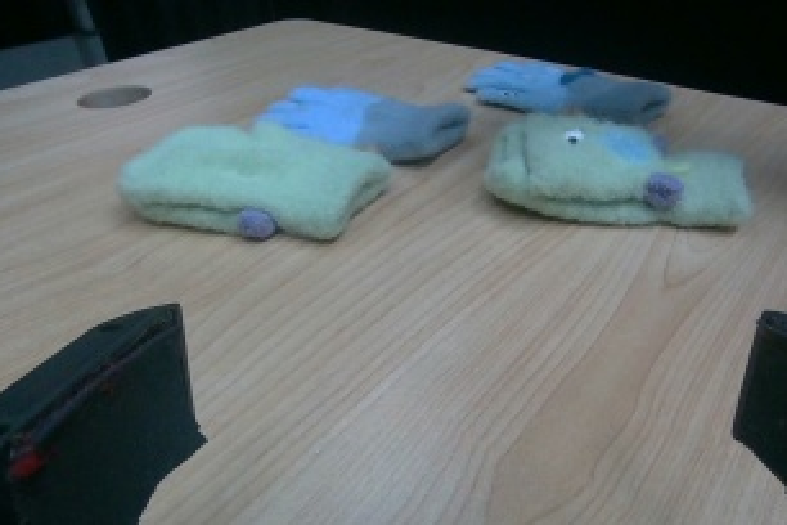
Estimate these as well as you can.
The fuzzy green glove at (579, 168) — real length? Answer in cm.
11.2 centimeters
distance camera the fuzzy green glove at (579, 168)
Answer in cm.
24.1 centimeters
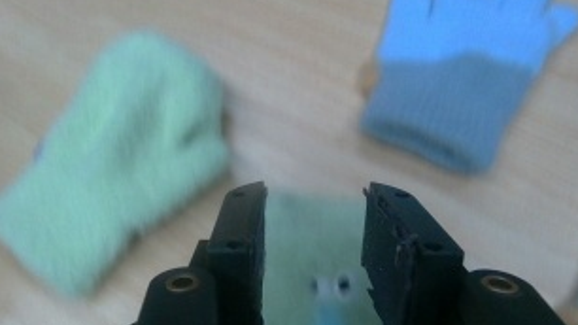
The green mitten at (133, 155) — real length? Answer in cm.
10.8 centimeters
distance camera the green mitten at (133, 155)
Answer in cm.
17.0 centimeters
